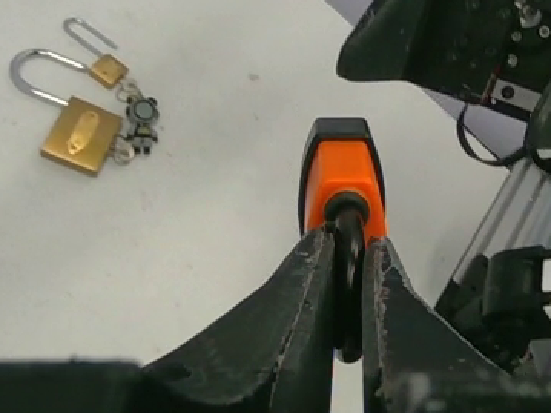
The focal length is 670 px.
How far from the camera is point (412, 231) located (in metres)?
0.751

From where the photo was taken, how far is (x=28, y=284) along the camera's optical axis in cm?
57.5

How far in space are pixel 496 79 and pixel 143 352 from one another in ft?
1.317

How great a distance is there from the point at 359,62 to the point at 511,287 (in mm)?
404

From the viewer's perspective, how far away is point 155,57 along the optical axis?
2.358ft

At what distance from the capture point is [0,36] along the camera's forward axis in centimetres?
66.1

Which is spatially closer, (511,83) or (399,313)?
(399,313)

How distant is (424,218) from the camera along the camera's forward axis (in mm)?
766

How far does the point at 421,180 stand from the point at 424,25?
50.7cm

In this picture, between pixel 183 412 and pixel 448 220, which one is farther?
pixel 448 220

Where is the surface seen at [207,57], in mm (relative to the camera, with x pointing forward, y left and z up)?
(745, 72, 165)

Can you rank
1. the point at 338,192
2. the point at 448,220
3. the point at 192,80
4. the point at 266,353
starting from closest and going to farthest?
the point at 266,353, the point at 338,192, the point at 192,80, the point at 448,220

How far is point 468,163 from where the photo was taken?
2.751 ft

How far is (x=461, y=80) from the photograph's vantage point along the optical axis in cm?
30.0

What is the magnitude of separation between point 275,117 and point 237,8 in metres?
0.152

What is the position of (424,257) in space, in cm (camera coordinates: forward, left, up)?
(74.2, -17.0, -5.8)

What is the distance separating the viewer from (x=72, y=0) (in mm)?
709

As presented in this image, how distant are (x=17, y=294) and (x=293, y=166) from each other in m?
0.296

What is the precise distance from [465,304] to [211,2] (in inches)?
17.77

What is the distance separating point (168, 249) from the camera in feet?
2.073

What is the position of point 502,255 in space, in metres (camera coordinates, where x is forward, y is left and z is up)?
(0.626, -0.222, -0.048)

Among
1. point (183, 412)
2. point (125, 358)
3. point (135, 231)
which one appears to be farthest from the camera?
point (135, 231)

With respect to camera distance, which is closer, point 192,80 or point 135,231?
point 135,231
